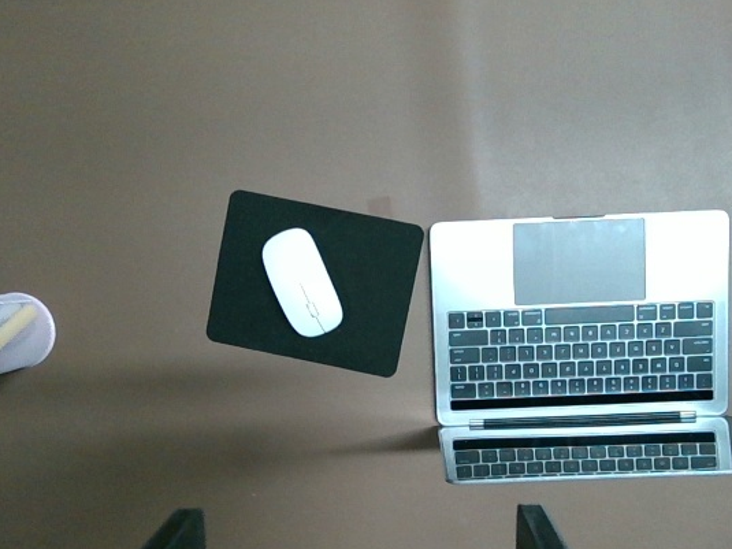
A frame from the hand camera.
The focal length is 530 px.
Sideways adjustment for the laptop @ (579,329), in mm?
right by 197 mm
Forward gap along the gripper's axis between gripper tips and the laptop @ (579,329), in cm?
38.3 cm
